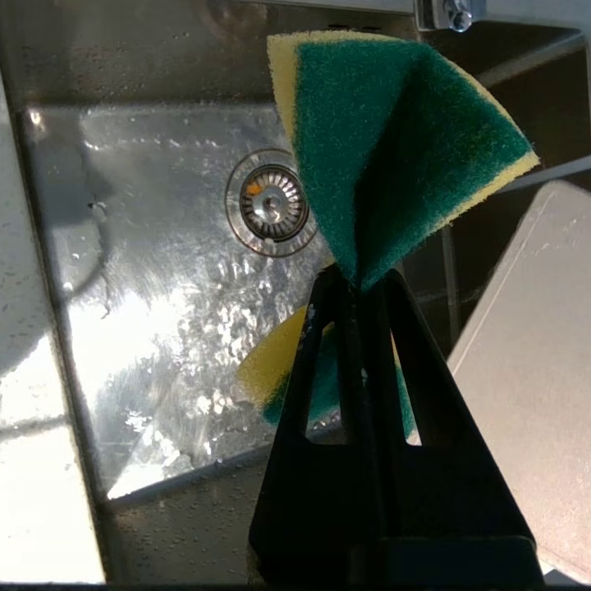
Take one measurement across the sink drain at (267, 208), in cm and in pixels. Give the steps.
Physical size ≈ 10.7 cm
Endpoints: (249, 155), (283, 255)
Apparent size = √((283 - 249)² + (255 - 155)²) = 106 px
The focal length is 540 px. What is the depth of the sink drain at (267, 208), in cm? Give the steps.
Distance = focal length × physical size / apparent size = 540 × 10.7 / 106 = 54.5 cm
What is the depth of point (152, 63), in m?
0.403
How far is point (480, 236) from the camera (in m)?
0.625
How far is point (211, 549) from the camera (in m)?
0.427
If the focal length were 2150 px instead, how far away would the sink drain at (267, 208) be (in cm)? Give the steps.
Distance = focal length × physical size / apparent size = 2150 × 10.7 / 106 = 217.0 cm
